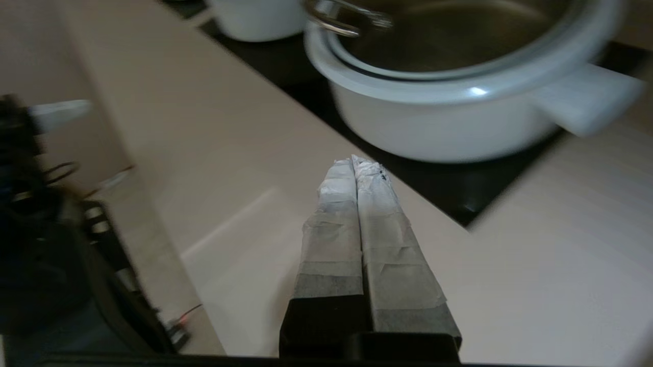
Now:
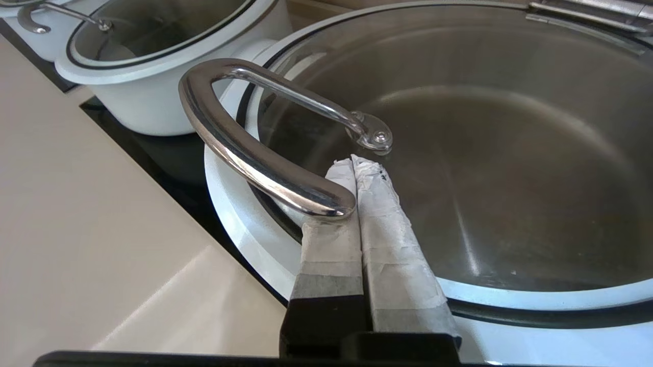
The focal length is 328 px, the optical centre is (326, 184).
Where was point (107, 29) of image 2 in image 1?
out of view
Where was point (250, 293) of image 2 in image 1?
[307, 118]
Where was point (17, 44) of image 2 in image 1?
out of view
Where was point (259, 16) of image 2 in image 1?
out of view
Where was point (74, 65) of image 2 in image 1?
out of view
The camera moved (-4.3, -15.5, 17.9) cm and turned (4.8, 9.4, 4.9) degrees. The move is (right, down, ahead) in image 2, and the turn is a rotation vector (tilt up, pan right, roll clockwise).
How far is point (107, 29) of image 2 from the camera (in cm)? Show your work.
In image 1: out of view, so can't triangulate
Depth ≈ 47.1 cm
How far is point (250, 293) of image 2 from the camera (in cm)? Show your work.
In image 1: (307, 118)
Lens distortion: small
With the camera's turn undone = (307, 118) rotated by (-4.8, -9.4, -4.9) degrees = (248, 149)
Shift in y = 149 - 293 = -144 px
Pixels from centre = 149 - 184 = -35 px
Depth = (focal length · move down - pixels from centre · move ahead) / shift = (328 · (-15.5) - (-35) · 17.9) / (-144) = (-5084 - (-626.5)) / (-144) = -4457.5 / (-144) = 31.0 cm
